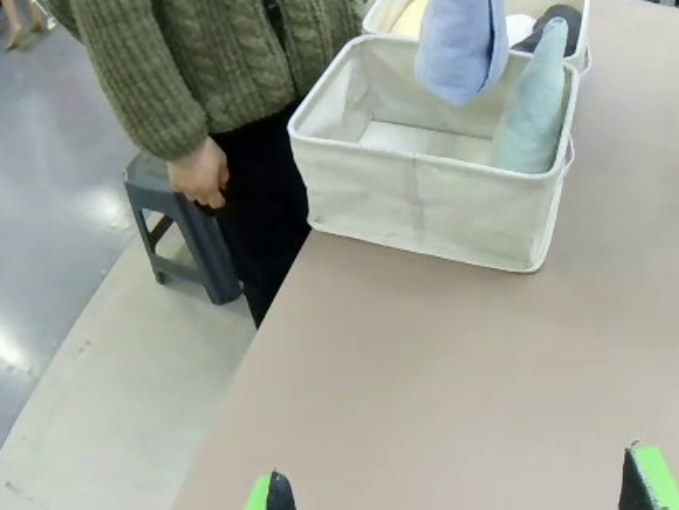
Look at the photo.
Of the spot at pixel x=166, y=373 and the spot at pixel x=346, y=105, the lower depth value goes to the spot at pixel x=346, y=105.
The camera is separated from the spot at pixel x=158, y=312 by 1.77 m.
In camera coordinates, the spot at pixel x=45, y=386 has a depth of 1.65 m.
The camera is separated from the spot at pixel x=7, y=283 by 1.96 m.
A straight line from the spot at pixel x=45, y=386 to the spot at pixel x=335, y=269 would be 1.38 m long.
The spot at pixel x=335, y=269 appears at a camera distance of 0.66 m.
